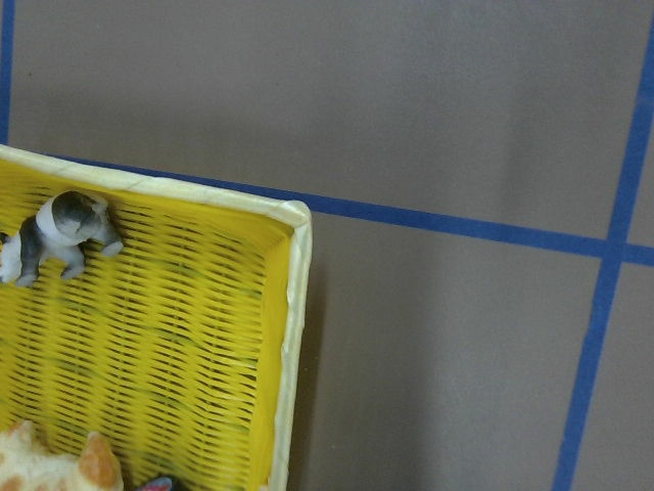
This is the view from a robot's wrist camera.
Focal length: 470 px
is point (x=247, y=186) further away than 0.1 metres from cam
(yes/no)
yes
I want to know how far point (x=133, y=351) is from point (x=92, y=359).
0.034 metres
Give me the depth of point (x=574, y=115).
0.251 metres
